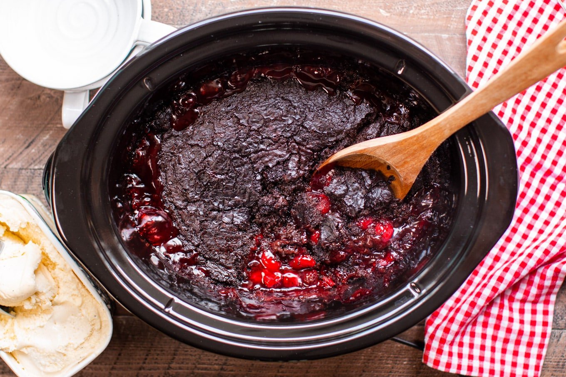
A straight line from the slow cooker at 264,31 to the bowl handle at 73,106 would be 192 mm long.
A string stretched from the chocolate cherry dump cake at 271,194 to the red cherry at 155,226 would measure 101 mm.
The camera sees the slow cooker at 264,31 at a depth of 424 mm.
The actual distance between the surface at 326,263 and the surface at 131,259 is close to 162 mm.
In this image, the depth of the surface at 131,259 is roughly 447 mm.
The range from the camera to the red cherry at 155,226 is 479 mm.
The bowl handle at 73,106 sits 501 mm from the camera.
